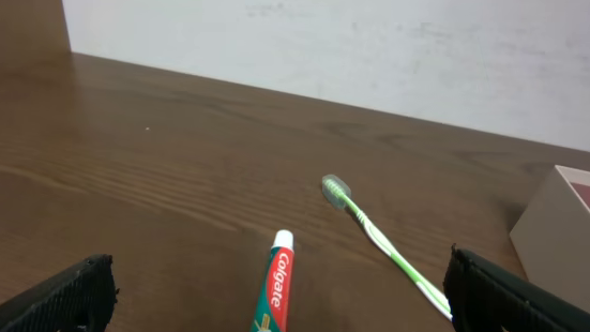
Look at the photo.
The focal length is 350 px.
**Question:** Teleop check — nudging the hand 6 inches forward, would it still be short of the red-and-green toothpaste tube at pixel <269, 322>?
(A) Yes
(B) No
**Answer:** B

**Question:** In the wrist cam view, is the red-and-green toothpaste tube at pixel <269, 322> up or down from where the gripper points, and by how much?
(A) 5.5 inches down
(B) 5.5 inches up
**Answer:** A

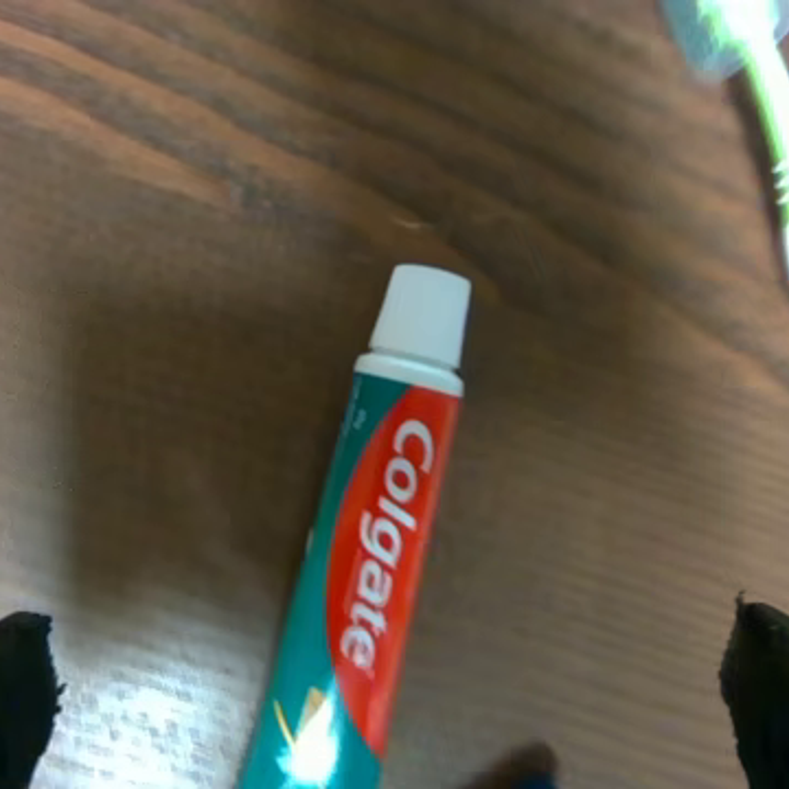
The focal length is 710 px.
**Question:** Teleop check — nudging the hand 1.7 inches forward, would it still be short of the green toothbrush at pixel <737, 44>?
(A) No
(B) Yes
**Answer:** B

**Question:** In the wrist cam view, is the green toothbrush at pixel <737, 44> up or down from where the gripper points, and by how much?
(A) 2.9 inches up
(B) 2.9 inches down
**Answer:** A

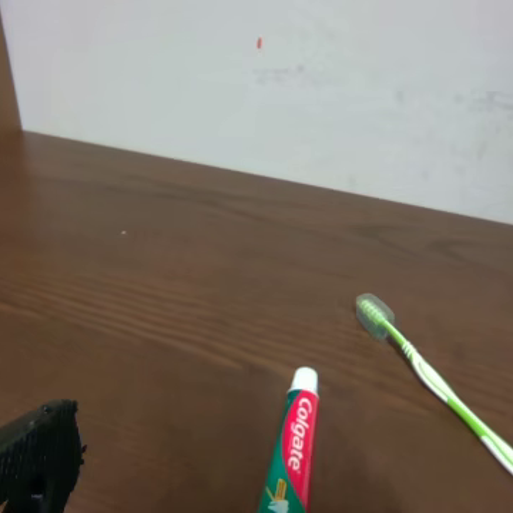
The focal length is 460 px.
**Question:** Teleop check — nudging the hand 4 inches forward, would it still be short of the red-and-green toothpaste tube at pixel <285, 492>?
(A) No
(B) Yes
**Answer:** A

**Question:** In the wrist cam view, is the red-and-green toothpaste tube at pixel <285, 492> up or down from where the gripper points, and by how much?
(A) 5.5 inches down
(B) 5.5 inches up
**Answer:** A

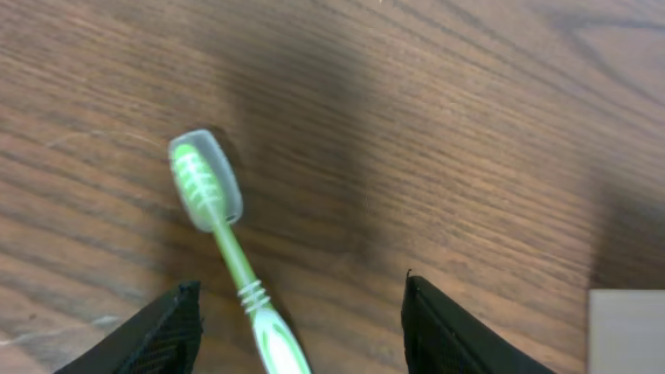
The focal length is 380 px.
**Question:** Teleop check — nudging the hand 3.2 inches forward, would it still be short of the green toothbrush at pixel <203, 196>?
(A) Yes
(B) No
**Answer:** B

